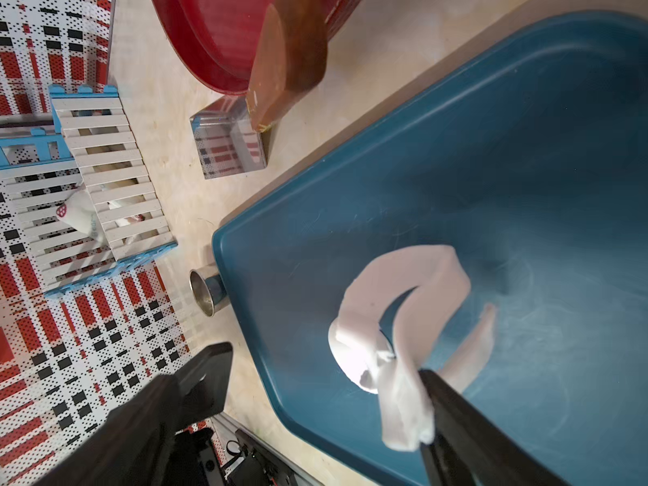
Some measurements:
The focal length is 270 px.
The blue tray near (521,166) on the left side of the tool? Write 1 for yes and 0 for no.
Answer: 0
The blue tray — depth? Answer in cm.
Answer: ~12 cm.
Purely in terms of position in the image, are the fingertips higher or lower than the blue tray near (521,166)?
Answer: Lower.
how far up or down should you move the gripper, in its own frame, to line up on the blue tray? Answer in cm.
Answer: Up: 6 cm.
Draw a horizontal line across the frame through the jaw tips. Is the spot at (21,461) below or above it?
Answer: Below.
